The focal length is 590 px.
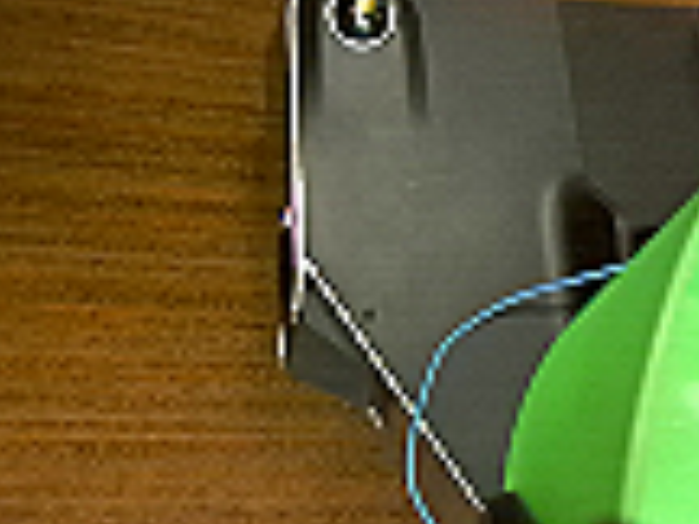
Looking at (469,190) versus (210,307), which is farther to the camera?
(210,307)

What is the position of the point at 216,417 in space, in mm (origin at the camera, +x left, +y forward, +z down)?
(151, 704, 181)

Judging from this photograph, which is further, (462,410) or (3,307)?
(3,307)

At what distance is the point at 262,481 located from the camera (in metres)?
0.69

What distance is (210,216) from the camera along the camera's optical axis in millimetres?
653

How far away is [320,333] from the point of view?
413 millimetres

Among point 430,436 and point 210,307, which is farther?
point 210,307

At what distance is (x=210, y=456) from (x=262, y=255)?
0.24 m

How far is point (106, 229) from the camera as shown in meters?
0.63

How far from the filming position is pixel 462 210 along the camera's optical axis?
437 mm

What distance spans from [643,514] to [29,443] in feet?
2.25

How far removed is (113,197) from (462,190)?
0.38m

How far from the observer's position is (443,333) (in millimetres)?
411

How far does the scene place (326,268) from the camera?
417 mm

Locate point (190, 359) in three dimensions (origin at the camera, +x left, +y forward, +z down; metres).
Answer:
(0.182, 0.710, 0.113)

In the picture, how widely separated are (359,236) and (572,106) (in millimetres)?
209

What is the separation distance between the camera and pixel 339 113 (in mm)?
451

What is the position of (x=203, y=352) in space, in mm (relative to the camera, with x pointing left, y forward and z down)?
(168, 713, 107)

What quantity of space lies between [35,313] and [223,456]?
0.27 m

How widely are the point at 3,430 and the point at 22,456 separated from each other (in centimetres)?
3.5

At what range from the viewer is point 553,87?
1.525 ft
